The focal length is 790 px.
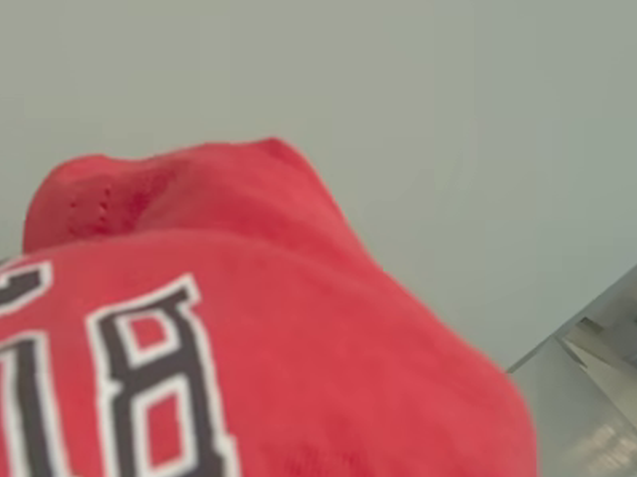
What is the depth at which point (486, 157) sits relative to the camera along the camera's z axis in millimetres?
795

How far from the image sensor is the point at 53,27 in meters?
0.50

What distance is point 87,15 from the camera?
1.656 feet

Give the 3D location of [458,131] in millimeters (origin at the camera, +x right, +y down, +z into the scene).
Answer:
(120, -94, 756)

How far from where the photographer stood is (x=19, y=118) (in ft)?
1.73

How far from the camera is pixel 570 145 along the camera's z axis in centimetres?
84.6

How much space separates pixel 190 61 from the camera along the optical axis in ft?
1.86

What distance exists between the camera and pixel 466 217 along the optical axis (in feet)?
2.79

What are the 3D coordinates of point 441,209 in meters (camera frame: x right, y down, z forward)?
(0.115, -0.027, 0.819)

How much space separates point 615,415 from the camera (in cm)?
402.1

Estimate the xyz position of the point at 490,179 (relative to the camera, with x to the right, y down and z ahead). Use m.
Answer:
(0.161, -0.056, 0.824)

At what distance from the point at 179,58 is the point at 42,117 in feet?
0.35

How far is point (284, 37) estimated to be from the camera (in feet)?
1.96
